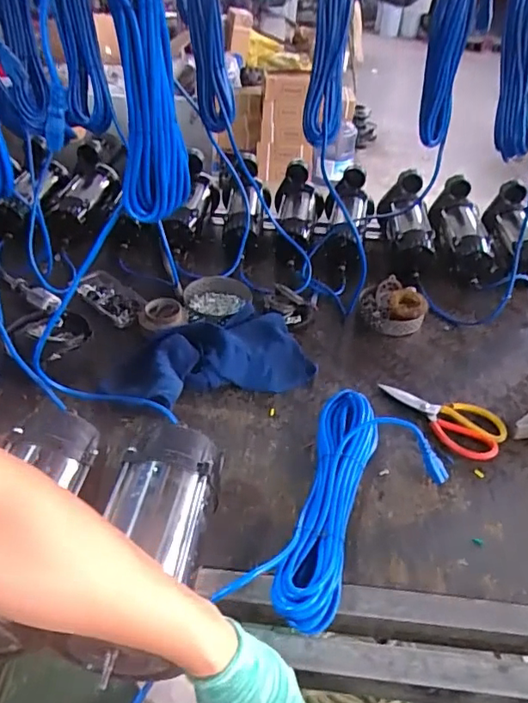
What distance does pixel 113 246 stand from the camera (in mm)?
1230

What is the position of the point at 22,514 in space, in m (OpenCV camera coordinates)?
(-0.161, 0.109, 0.357)

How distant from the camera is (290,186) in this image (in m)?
1.26

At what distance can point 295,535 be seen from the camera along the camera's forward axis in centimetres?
64.3

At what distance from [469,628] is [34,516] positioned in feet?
1.68

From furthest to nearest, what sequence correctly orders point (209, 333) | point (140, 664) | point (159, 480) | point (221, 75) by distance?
point (209, 333)
point (221, 75)
point (159, 480)
point (140, 664)

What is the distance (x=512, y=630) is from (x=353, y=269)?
30.47 inches

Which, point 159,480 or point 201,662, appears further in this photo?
point 159,480

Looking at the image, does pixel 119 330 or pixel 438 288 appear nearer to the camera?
pixel 119 330

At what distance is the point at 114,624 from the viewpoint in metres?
0.40

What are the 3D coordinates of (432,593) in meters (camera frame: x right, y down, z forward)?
(0.203, 0.290, 0.640)

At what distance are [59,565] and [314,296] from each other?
81.3 cm

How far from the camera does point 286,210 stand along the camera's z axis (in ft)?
4.36

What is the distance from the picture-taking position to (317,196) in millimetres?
1279

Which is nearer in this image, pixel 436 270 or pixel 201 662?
pixel 201 662

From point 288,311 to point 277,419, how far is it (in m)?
0.26

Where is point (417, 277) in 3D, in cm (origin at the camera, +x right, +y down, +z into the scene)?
(32.9, -16.0, 114.5)

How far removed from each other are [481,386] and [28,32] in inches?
35.93

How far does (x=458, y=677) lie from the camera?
22.18 inches

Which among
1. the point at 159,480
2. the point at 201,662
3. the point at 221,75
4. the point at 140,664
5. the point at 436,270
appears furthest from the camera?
the point at 436,270

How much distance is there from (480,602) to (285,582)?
9.38 inches

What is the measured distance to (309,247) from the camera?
120.1 centimetres

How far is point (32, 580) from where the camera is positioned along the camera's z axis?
362 millimetres
